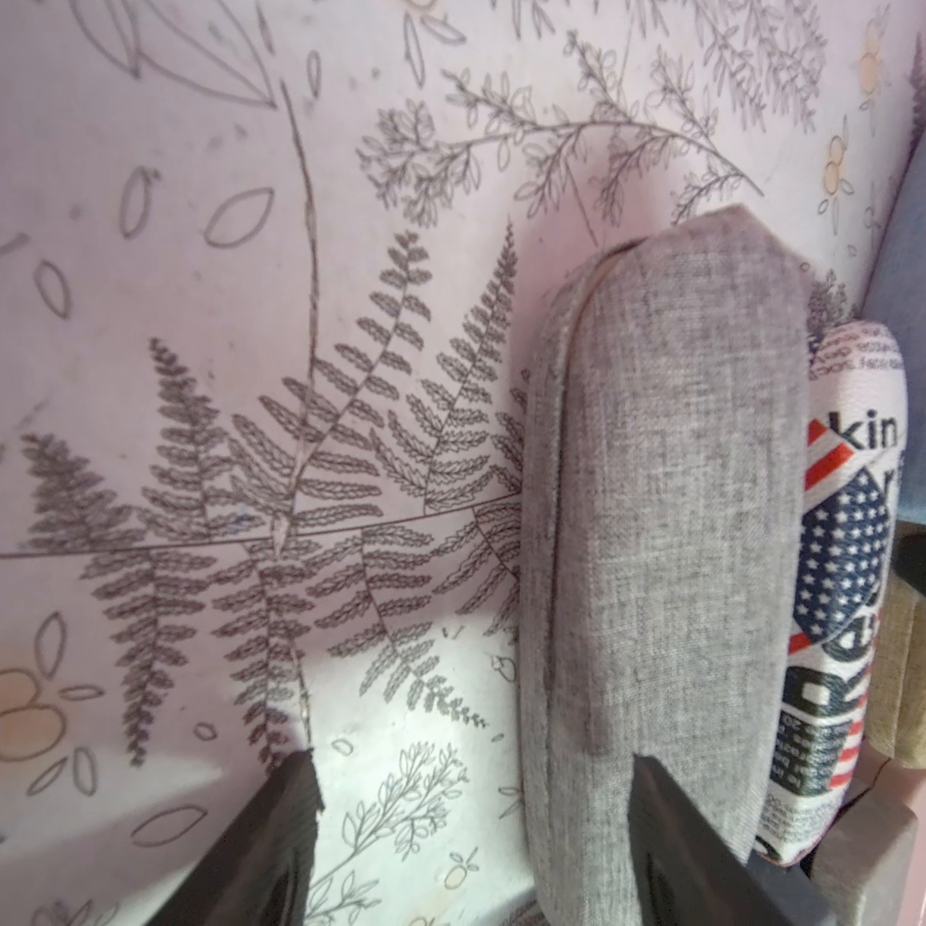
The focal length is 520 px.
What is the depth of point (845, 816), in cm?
21.0
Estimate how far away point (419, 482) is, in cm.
10.2
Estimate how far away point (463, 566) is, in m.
0.112
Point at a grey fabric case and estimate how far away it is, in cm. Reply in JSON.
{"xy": [667, 426], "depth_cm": 9.4}
